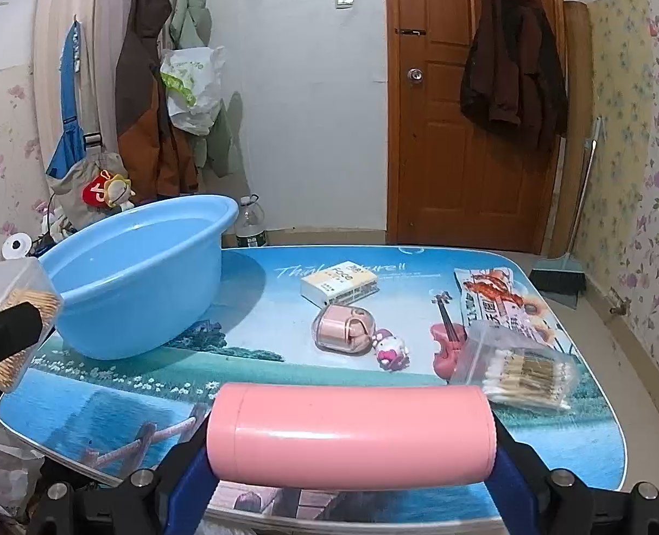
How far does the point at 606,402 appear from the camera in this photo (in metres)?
0.175

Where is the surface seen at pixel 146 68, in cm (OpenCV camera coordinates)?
(-62.5, -70.6, 86.4)

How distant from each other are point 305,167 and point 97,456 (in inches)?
63.13

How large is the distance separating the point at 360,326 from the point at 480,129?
1.519 meters

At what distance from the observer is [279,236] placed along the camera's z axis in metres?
1.799

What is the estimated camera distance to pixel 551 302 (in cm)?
121.0

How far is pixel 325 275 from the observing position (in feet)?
1.085

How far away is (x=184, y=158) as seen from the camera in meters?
1.152

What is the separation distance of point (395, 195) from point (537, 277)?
31.11 inches

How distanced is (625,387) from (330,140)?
1636 millimetres

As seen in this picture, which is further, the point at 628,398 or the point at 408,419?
the point at 628,398

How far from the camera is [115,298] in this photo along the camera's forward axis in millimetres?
209

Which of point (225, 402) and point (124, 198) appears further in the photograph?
point (124, 198)

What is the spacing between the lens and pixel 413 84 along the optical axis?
135.5 centimetres

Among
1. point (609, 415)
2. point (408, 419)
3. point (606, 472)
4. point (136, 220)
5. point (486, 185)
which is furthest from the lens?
point (486, 185)

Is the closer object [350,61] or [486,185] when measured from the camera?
[350,61]

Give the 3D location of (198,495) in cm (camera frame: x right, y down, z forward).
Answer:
(-3.8, 6.0, 7.0)

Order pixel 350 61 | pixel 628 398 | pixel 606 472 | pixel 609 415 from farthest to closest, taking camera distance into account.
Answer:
1. pixel 350 61
2. pixel 628 398
3. pixel 609 415
4. pixel 606 472

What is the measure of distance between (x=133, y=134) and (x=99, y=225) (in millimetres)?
797

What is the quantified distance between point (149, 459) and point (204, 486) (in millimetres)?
137

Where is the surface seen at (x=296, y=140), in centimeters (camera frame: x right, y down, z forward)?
(-17.0, -63.6, 157.1)

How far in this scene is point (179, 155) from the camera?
3.692 ft

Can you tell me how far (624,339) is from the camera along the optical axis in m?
0.893
